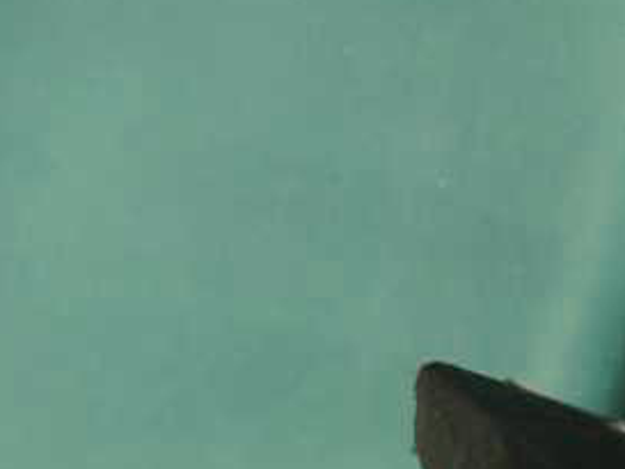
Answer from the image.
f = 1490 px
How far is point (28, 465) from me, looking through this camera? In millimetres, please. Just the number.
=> 404
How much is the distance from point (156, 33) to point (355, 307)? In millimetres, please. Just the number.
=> 88
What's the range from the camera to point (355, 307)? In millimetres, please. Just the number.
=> 390
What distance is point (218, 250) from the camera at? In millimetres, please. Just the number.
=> 384
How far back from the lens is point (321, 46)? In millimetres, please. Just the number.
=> 367
